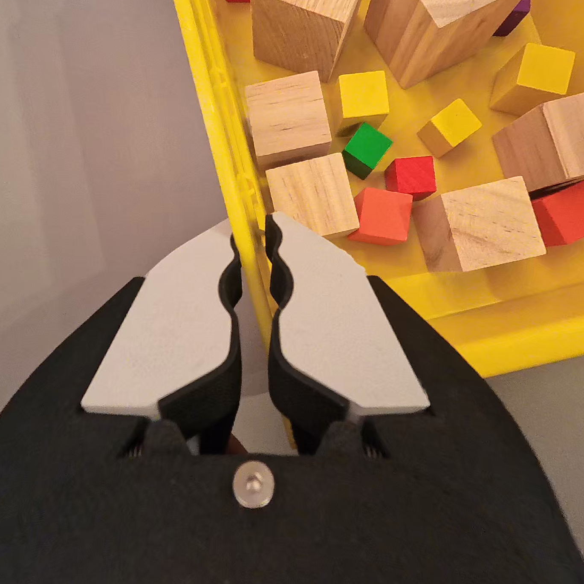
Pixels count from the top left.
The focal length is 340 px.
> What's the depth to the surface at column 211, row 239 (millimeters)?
Estimated at 106 mm.
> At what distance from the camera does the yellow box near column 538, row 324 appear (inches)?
Estimated at 6.4 in.
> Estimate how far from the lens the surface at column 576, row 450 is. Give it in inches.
8.6 in, roughly.
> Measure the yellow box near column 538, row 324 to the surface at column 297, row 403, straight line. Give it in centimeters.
Looks like 13.5 cm.
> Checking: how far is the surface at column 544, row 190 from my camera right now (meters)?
The depth is 0.195 m.
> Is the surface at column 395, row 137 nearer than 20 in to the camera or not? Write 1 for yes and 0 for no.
1
